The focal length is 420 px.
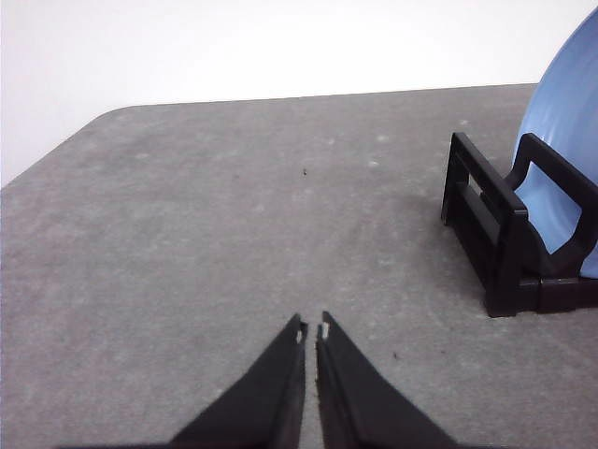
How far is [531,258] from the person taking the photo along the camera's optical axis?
0.903 feet

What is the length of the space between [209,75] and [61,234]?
1.305 feet

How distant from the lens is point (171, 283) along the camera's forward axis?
32.5cm

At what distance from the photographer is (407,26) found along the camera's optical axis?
25.51 inches

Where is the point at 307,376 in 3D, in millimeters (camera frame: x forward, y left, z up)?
(113, 1, -41)

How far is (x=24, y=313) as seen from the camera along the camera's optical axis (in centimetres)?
30.8

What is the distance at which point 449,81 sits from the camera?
2.258ft

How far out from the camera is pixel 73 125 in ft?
2.446

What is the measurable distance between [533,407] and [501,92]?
0.552 metres

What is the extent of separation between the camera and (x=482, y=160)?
0.942 ft

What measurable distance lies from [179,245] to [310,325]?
0.277 m

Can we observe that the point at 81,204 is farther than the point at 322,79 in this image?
No

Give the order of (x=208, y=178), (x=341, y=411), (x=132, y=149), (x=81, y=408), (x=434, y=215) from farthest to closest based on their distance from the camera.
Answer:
1. (x=132, y=149)
2. (x=208, y=178)
3. (x=434, y=215)
4. (x=81, y=408)
5. (x=341, y=411)

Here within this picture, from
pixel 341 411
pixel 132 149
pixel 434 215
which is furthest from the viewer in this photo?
pixel 132 149

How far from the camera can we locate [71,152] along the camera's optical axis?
1.881 ft

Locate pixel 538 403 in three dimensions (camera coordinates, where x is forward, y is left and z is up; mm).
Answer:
(222, -119, -94)

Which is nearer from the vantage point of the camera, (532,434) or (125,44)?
(532,434)

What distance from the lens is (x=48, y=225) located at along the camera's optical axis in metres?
0.412

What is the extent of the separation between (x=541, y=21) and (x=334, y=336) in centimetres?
70.9

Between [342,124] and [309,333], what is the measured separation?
1.658 ft

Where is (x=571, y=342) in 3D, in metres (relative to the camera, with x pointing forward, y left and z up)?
(0.253, -0.154, -0.071)

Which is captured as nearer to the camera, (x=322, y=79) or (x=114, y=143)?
(x=114, y=143)

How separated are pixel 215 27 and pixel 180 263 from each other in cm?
46.1
